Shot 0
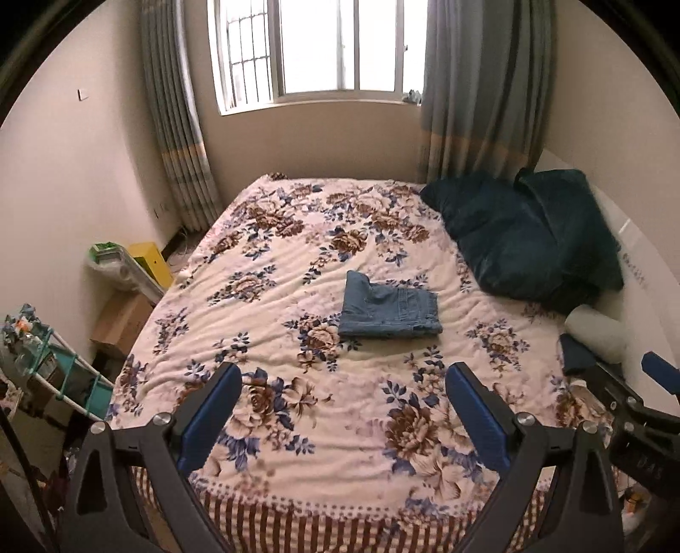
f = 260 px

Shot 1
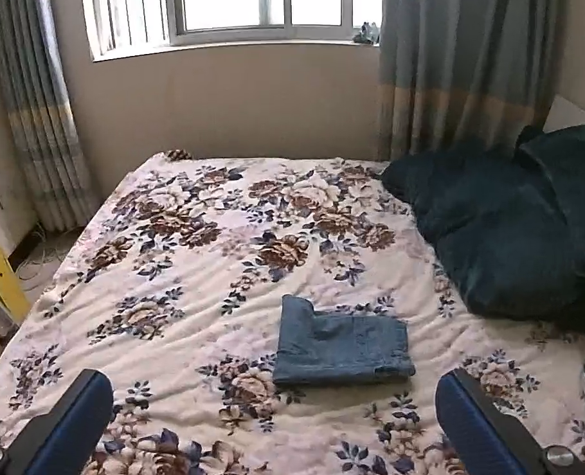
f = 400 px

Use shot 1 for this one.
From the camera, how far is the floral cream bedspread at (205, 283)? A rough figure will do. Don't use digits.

one hundred nine centimetres

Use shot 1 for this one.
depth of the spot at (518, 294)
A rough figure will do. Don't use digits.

ninety-two centimetres

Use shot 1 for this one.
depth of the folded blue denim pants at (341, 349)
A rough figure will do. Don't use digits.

eighty-eight centimetres

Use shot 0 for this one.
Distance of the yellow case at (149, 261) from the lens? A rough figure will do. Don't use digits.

one hundred thirty-five centimetres

